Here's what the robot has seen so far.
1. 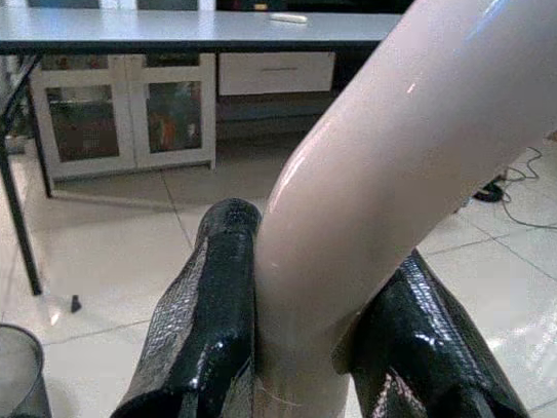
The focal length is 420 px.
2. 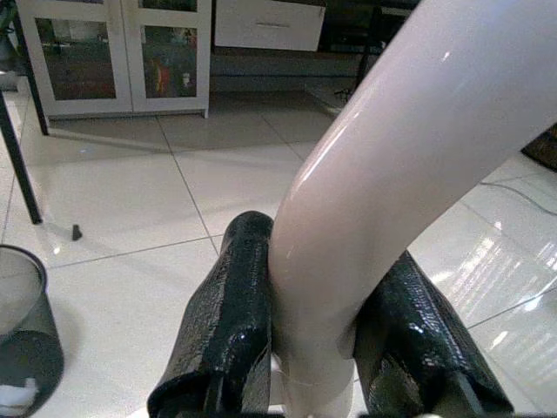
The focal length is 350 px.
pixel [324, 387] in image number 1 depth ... 3.2 in.
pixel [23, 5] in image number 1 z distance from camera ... 46.9 in.
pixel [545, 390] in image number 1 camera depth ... 36.6 in.
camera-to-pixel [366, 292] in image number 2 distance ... 2.5 in.
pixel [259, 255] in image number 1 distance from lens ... 2.7 in.
